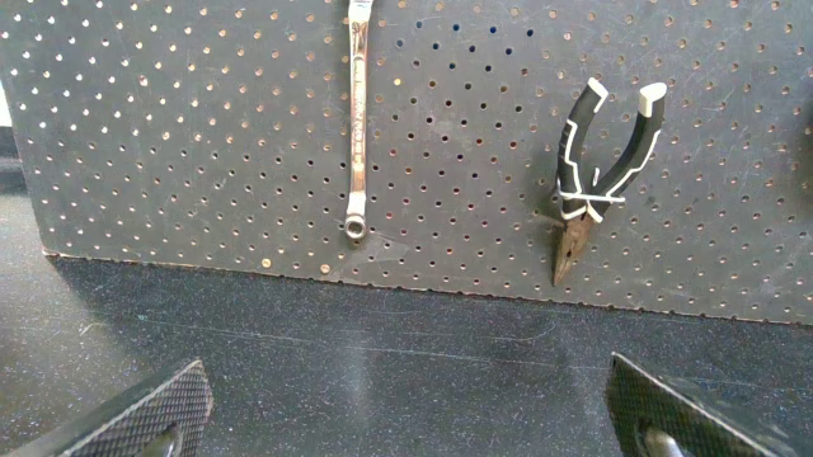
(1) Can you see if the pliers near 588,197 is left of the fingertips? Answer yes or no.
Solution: no
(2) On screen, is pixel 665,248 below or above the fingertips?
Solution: above
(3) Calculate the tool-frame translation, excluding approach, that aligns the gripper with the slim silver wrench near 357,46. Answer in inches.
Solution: 1.7in to the left; 2.4in up
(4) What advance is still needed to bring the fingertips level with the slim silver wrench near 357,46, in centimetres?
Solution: approx. 23.8cm
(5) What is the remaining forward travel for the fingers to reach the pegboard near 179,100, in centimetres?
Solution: approx. 24.7cm
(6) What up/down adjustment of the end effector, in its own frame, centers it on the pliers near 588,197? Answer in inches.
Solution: 1.3in down
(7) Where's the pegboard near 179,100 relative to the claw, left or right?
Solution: left
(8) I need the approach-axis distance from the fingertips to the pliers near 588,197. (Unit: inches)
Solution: approx. 7.9in
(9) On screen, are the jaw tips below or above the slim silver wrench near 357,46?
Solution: below
